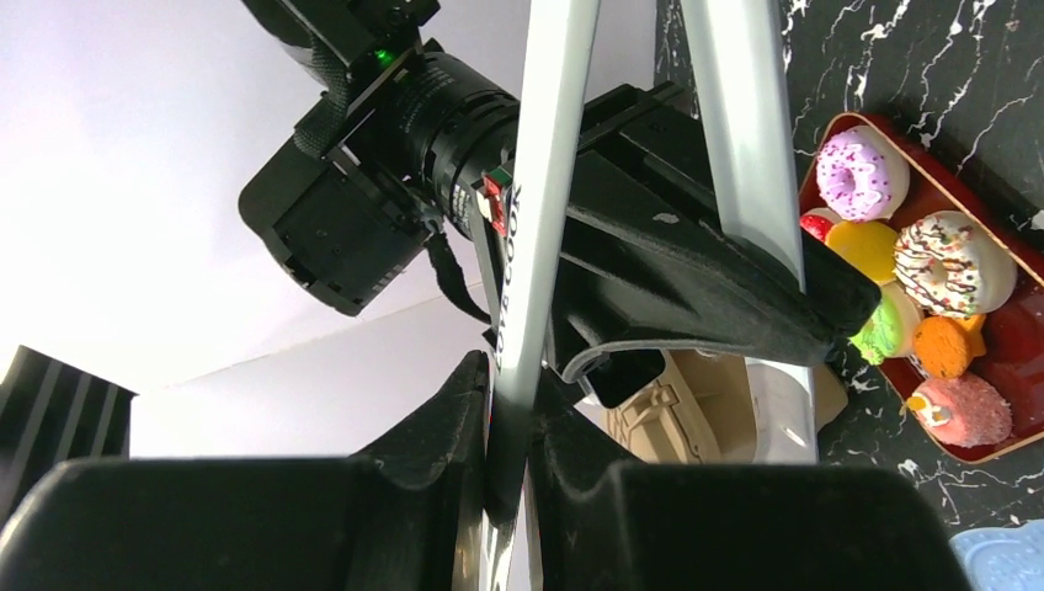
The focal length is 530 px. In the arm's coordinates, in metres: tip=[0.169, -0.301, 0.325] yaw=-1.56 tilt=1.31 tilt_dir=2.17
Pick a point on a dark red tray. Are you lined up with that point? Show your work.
Dark red tray: at (1010, 368)
Spot straight below the gripper: (658, 313)
Offset right in the image ≈ 0.101 m
Offset up in the image ≈ -0.193 m
Image right, in the arm's axes = (cos(yaw), sin(yaw)) = (cos(-1.56), sin(-1.56)) = (0.011, -1.000)
Image up, in the arm's axes = (-sin(yaw), cos(yaw)) = (1.000, 0.011)
Move = offset right × image right + offset up × image up = 0.101 × (0.011, -1.000) + (-0.193) × (1.000, 0.011) = (-0.192, -0.103) m
New position = tip + move = (0.169, -0.301) + (-0.192, -0.103) = (-0.023, -0.404) m
Length of the move = √((-0.192)² + (-0.103)²) = 0.218 m
Lined up (within 0.02 m)? 0.218 ≥ 0.02, so no
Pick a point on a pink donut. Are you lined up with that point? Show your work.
Pink donut: at (861, 166)
Spot straight below the gripper: (658, 313)
Offset right in the image ≈ -0.056 m, ignoring height (the point only appears right of the landing spot because of the viewpoint)
Offset up in the image ≈ -0.200 m, ignoring height (the point only appears above the landing spot because of the viewpoint)
Image right, in the arm's axes = (cos(yaw), sin(yaw)) = (cos(-1.56), sin(-1.56)) = (0.011, -1.000)
Image up, in the arm's axes = (-sin(yaw), cos(yaw)) = (1.000, 0.011)
Move = offset right × image right + offset up × image up = -0.056 × (0.011, -1.000) + (-0.200) × (1.000, 0.011) = (-0.201, 0.054) m
New position = tip + move = (0.169, -0.301) + (-0.201, 0.054) = (-0.032, -0.247) m
Length of the move = √((-0.201)² + 0.054²) = 0.208 m
Lined up (within 0.02 m)? 0.208 ≥ 0.02, so no
